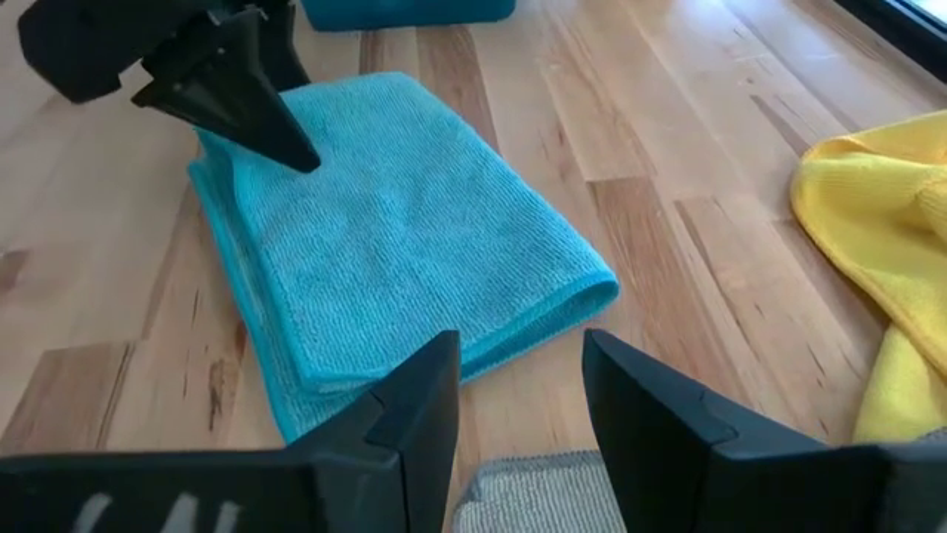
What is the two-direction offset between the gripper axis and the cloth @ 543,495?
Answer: 0.5in to the right; 3.2in down
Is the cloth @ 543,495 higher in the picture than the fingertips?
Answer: no
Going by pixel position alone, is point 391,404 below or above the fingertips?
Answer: below
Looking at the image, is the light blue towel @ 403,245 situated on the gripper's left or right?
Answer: left
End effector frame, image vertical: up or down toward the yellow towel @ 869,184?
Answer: up
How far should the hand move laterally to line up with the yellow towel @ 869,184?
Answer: 7.4in to the right
